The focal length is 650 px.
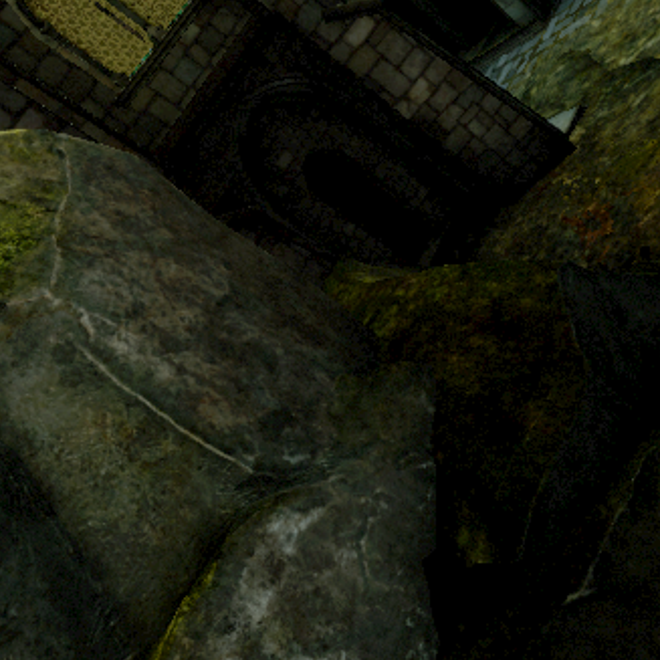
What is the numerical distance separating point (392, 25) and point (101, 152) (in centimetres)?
732

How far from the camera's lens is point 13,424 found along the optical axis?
3.36 metres

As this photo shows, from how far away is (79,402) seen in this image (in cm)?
336

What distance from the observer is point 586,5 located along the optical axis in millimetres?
14348

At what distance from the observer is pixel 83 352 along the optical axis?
3353 mm

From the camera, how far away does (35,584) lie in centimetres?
322

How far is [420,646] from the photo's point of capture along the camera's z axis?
11.1 feet

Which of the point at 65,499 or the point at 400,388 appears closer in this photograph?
the point at 65,499

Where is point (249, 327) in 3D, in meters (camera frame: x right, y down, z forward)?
(-0.44, -0.03, 3.92)

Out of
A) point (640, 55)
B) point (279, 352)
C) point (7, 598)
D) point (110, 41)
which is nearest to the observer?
point (7, 598)

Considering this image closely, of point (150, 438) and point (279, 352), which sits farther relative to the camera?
point (279, 352)

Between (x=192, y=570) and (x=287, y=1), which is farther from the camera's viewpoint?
(x=287, y=1)

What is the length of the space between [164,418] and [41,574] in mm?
837

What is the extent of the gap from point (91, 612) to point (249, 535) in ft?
2.60

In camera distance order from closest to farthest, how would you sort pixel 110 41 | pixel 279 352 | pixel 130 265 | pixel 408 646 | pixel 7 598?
1. pixel 7 598
2. pixel 408 646
3. pixel 130 265
4. pixel 279 352
5. pixel 110 41

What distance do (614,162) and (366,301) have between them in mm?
6081

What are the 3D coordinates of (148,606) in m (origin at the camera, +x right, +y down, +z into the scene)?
(-0.84, 1.31, 3.39)

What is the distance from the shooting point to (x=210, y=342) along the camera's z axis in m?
3.69

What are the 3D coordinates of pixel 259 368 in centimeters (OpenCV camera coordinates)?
(-37, 20, 379)

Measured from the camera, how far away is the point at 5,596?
3.14 m

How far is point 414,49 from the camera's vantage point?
1002 cm

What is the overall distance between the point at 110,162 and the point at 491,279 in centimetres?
255

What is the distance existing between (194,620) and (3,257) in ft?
6.48
